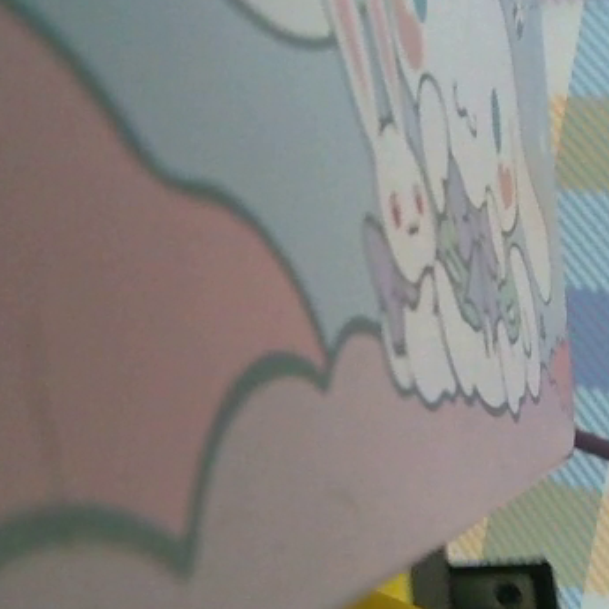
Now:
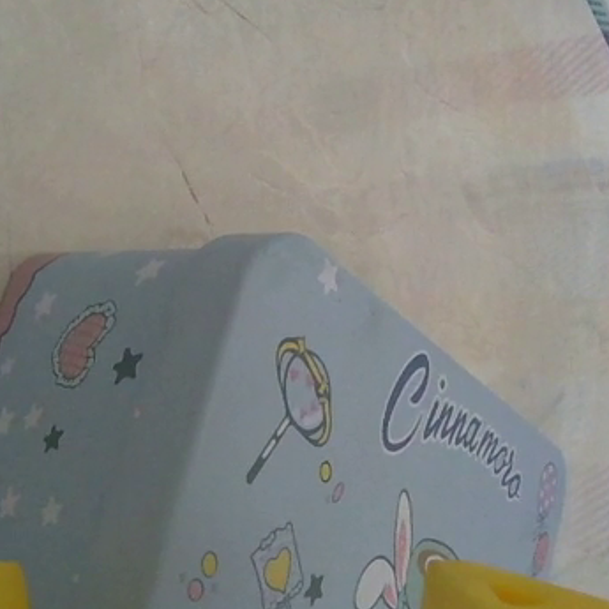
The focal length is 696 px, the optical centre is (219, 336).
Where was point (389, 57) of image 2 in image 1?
out of view
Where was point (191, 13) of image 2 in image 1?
out of view
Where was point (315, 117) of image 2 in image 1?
out of view
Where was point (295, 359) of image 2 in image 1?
out of view
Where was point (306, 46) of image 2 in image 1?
out of view
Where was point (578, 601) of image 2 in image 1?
on the gripper
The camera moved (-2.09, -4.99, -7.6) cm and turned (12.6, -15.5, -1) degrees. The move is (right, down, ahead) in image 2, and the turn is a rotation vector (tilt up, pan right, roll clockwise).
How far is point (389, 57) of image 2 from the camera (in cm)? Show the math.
Match in image 1: out of view, so can't triangulate
Depth by eye ≈ 27.5 cm
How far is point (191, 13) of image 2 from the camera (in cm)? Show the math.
Match in image 1: out of view, so can't triangulate
Depth by eye ≈ 19.8 cm
